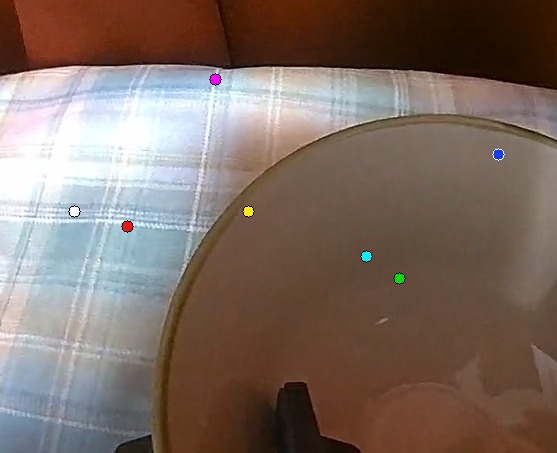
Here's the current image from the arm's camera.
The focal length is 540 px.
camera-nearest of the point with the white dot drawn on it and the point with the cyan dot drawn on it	point with the cyan dot drawn on it
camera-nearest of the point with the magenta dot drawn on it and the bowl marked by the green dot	bowl marked by the green dot
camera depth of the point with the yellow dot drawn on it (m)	0.105
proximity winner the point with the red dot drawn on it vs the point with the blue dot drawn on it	point with the blue dot drawn on it
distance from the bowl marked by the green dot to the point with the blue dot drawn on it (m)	0.039
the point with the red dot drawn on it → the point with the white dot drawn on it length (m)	0.023
